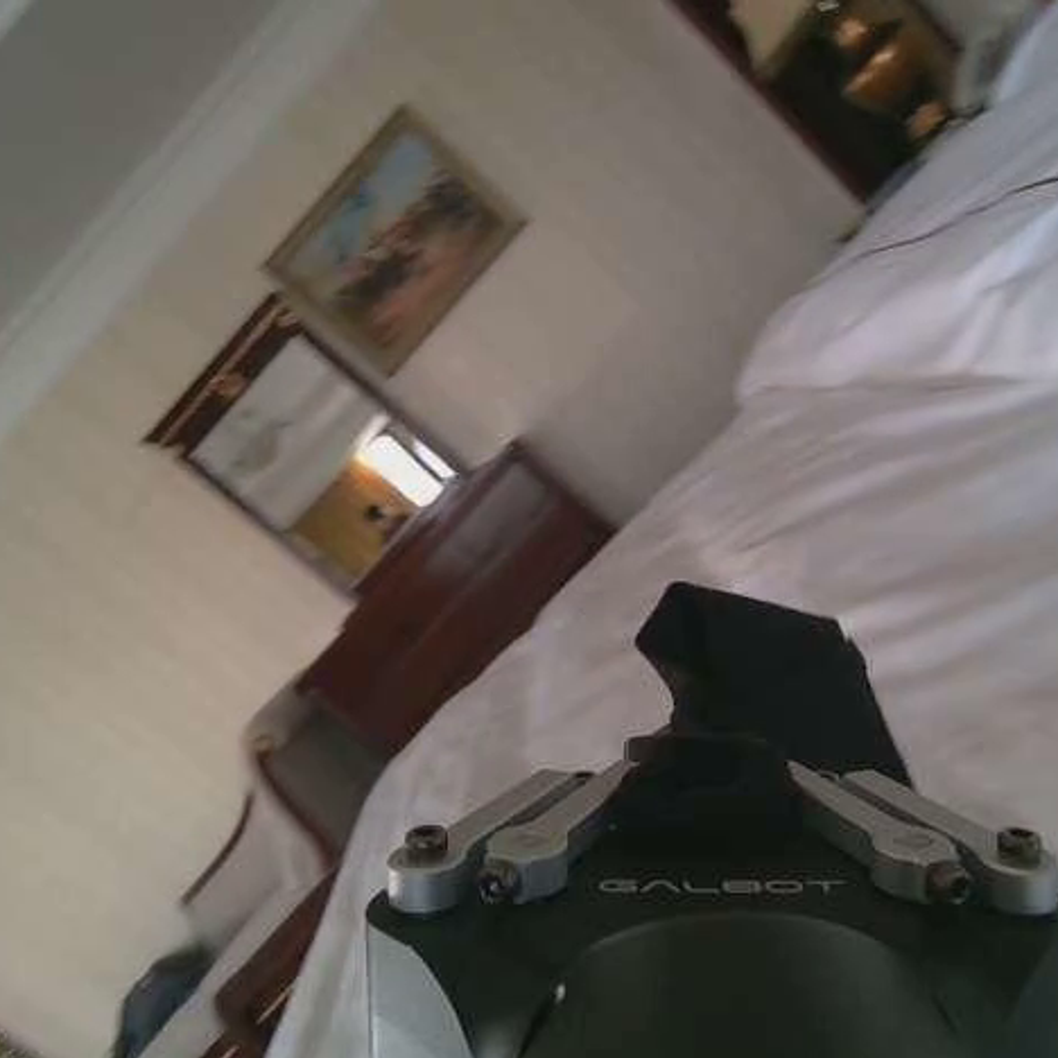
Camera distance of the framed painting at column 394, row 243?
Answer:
334.6 cm
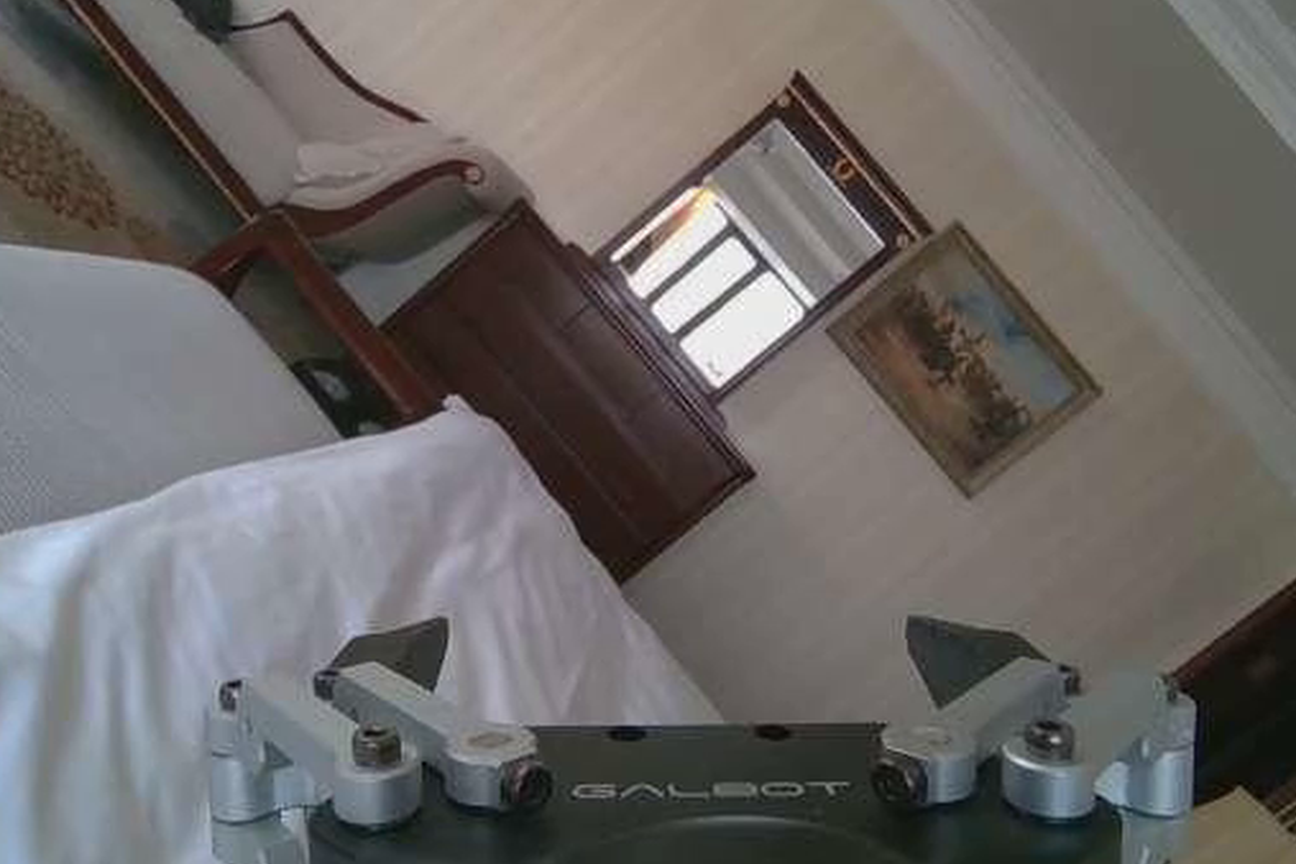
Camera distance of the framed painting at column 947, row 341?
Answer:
364.9 cm
